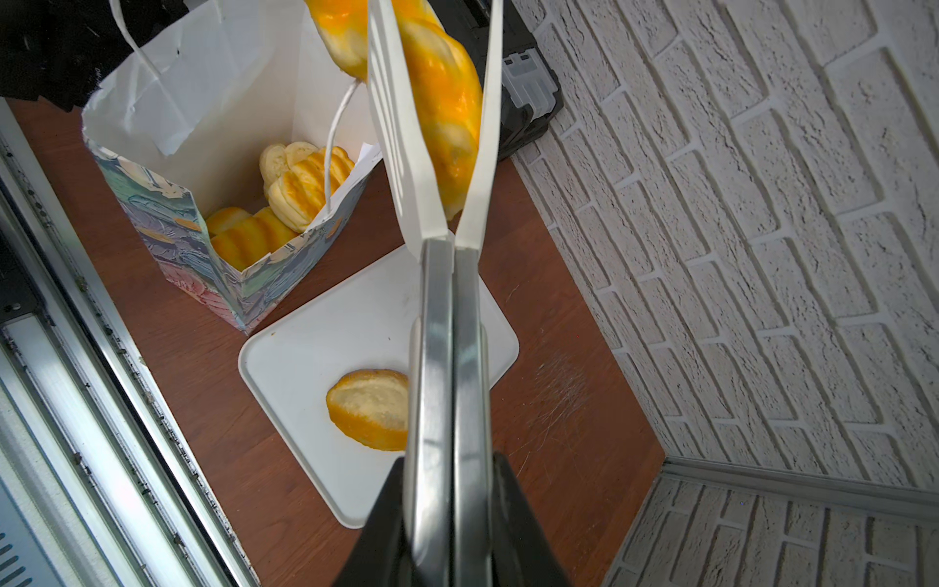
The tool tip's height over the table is 394 millimetres.
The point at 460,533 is 430 millimetres above the table.
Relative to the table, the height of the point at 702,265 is 236 millimetres.
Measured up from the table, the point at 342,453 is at 0 millimetres.
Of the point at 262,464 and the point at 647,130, the point at 647,130 is higher.
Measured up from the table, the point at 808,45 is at 432 millimetres.
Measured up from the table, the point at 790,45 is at 420 millimetres.
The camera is 486 millimetres above the table.
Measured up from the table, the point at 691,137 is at 299 millimetres.
